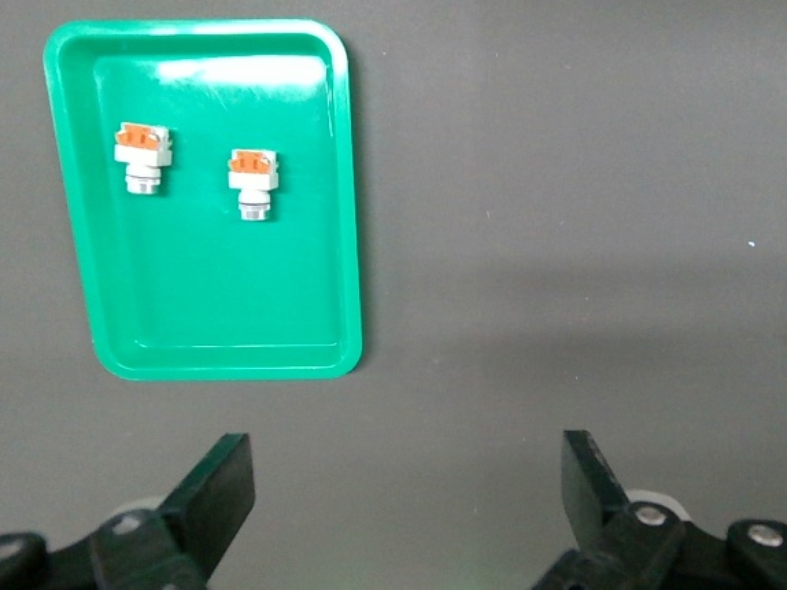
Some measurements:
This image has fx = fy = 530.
Input: will need to grip the tray, how wide is it
Output: Approx. 26.2 centimetres.
Input: What's the distance from my viewpoint to the tray?
Output: Approx. 53.3 centimetres.
